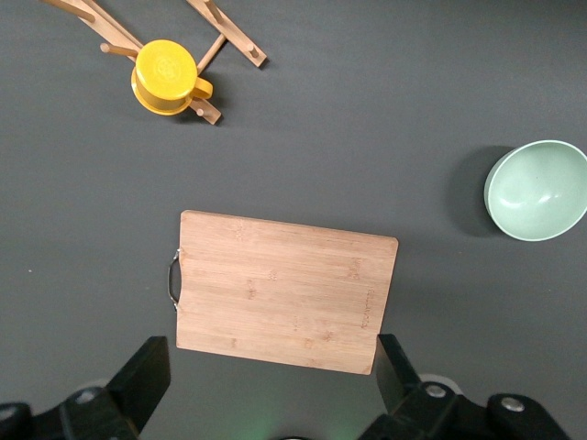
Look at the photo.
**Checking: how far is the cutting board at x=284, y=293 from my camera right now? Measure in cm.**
~56.4 centimetres

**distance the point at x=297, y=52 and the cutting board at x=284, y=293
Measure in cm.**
~35.5 centimetres

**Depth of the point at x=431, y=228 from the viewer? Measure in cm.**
~53.8 centimetres

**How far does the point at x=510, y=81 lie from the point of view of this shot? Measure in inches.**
~19.0 inches

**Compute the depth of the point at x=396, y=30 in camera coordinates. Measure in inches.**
~18.7 inches

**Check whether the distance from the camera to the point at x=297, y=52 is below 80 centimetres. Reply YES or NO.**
YES

